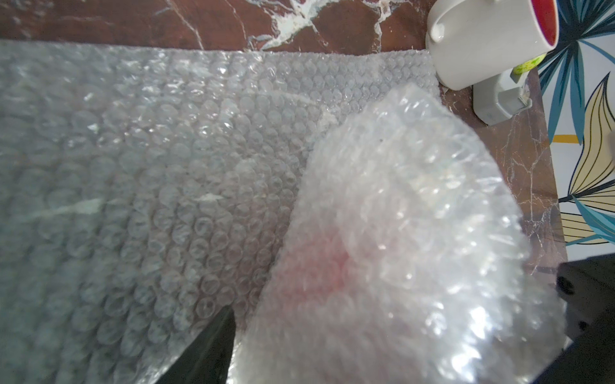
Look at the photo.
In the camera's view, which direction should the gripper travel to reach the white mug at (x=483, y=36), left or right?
right
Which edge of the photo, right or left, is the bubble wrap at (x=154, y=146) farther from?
right
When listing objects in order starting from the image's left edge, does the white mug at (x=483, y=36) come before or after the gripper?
after
